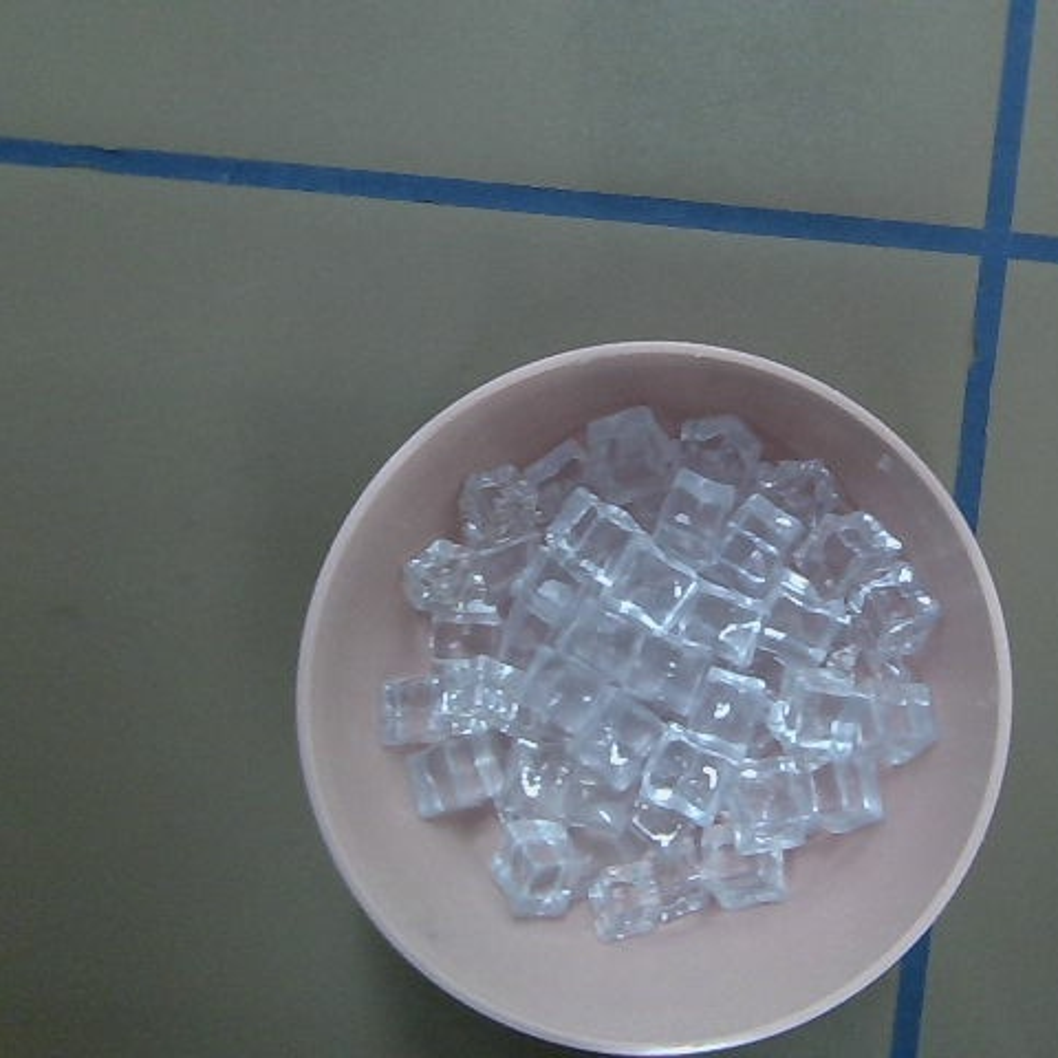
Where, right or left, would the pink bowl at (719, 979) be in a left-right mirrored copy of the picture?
Left
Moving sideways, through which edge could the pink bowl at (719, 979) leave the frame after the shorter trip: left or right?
Right
